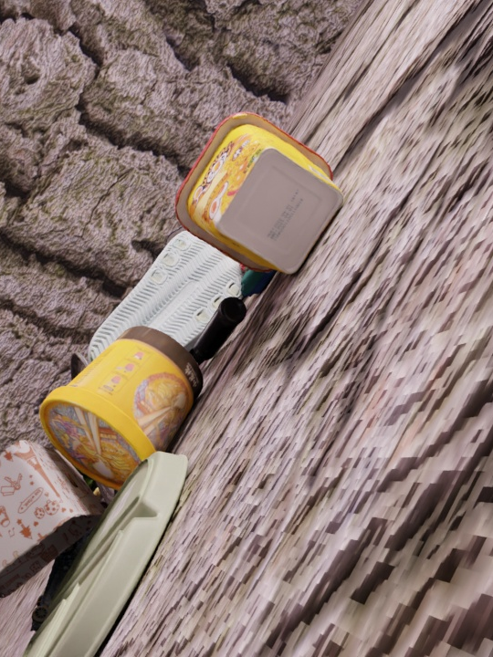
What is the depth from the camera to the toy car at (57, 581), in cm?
83.3
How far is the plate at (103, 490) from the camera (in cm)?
93.4
